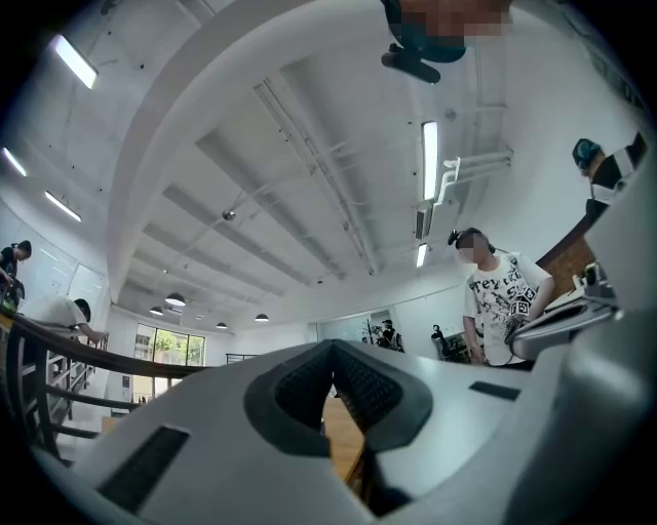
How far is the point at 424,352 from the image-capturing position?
383.6 centimetres

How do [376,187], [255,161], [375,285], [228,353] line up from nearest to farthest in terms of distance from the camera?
1. [255,161]
2. [376,187]
3. [375,285]
4. [228,353]

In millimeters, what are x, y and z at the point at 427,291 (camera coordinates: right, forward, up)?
(3269, 4500, -925)

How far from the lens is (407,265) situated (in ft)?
16.838

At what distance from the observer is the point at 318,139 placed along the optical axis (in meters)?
1.675

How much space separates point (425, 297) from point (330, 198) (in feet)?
14.058

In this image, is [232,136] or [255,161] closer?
[232,136]

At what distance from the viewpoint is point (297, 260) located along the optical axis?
488.9 cm

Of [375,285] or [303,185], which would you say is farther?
[375,285]

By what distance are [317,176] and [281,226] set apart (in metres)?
1.326

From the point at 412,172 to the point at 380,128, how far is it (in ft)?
3.258

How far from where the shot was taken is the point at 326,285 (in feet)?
20.207

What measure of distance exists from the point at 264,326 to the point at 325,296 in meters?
3.292

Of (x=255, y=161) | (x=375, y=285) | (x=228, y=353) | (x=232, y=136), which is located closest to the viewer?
(x=232, y=136)

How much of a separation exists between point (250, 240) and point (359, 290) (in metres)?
3.973

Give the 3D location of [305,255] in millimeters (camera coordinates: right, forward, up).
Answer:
(-667, 4661, 233)

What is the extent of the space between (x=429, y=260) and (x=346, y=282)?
10.014 feet

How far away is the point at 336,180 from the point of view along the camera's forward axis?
2249mm

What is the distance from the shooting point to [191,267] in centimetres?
410.7

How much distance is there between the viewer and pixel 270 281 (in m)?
5.875

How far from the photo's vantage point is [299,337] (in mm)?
5801

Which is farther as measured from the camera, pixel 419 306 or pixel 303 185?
pixel 419 306

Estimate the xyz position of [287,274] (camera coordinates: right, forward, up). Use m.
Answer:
(-1.349, 5.197, -0.372)
